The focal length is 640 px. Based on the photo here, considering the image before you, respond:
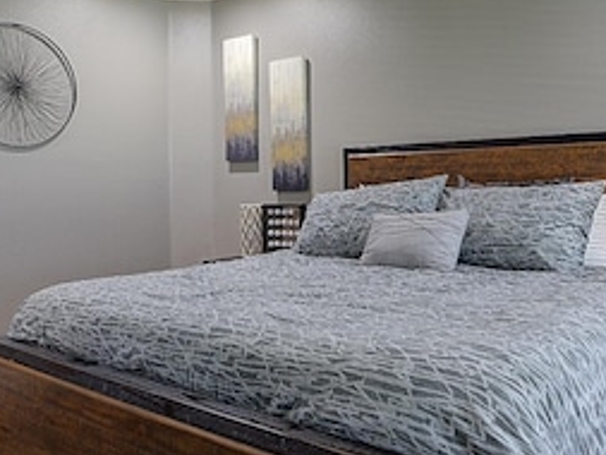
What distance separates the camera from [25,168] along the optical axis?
4145mm

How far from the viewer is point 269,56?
4495 mm

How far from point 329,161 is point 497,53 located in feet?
4.33

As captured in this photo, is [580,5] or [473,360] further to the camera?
[580,5]

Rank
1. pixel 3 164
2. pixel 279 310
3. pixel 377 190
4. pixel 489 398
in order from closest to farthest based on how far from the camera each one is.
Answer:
pixel 489 398, pixel 279 310, pixel 377 190, pixel 3 164

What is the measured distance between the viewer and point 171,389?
177 centimetres

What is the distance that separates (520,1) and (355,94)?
118cm

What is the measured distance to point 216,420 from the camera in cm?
158

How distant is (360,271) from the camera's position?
2676 mm

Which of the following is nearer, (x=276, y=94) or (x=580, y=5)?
(x=580, y=5)

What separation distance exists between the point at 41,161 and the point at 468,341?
3.49 metres

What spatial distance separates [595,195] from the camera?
2652 mm

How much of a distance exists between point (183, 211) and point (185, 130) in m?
0.61

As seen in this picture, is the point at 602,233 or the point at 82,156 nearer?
the point at 602,233

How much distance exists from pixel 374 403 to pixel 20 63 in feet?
11.8

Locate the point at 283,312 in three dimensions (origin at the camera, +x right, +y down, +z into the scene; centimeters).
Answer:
(-4, 23, 185)

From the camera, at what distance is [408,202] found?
3.09 m

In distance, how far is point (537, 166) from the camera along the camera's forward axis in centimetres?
314

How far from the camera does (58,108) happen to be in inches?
167

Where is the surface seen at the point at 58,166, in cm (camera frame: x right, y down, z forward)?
(-153, -41, 429)

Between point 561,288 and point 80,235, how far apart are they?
10.8 feet

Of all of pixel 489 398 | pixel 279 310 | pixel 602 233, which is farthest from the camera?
pixel 602 233

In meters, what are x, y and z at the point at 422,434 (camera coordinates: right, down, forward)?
(0.24, 0.40, 1.25)
